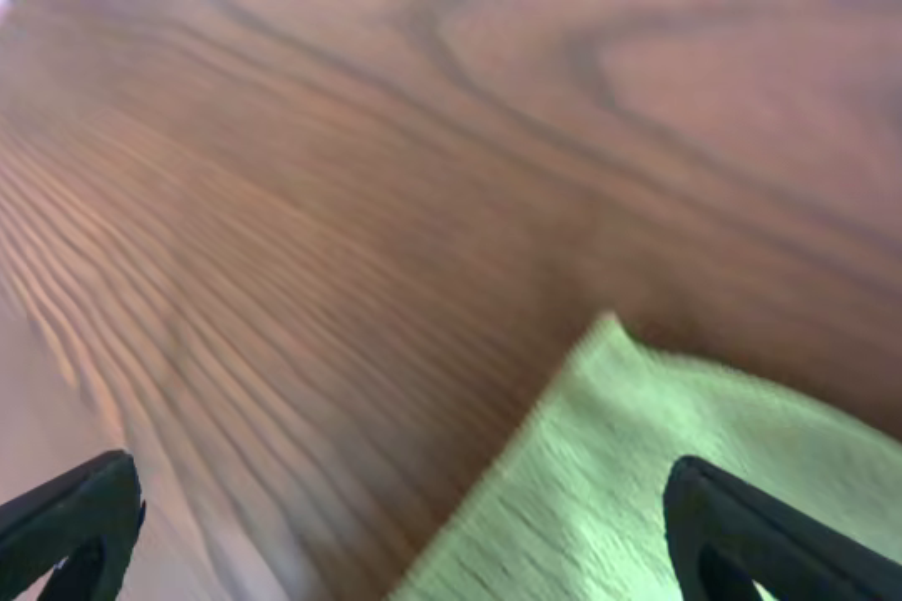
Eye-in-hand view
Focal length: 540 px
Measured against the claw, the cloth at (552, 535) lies right.
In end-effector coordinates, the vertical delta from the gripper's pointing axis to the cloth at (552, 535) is 5.6 centimeters down.
